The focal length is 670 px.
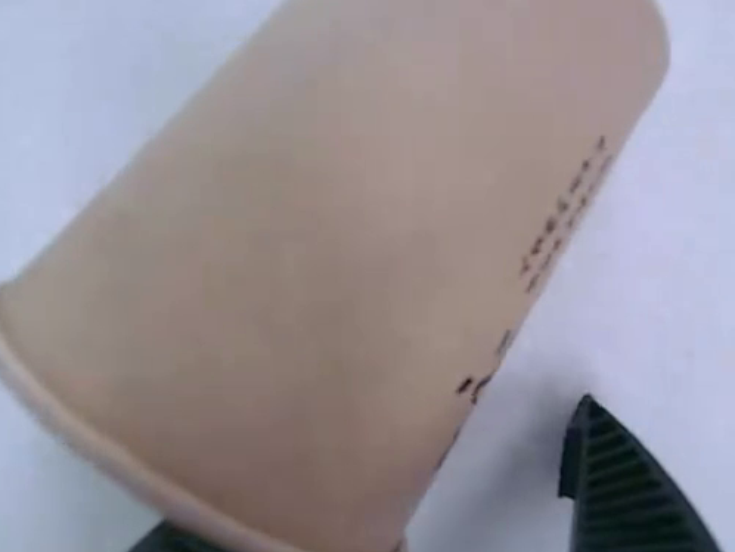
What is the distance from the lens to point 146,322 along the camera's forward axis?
86 mm

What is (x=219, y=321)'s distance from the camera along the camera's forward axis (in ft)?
0.285

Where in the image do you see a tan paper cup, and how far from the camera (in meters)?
(316,273), 0.090 meters

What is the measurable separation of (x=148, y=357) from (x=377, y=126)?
0.044 metres

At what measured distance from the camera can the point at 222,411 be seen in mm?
86

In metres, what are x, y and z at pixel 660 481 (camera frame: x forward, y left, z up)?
(0.099, -0.043, -0.031)

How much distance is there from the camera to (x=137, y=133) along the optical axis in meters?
0.161

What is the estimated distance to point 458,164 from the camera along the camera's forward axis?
0.098 metres

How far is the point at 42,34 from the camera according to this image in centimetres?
16.6

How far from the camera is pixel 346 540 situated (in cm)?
9.6

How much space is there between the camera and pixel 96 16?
163 millimetres

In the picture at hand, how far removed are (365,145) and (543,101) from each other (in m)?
0.031

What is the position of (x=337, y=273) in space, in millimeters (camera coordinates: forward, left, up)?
(91, 4, 0)

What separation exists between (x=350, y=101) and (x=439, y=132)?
1.3cm

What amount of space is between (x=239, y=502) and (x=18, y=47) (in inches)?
5.34
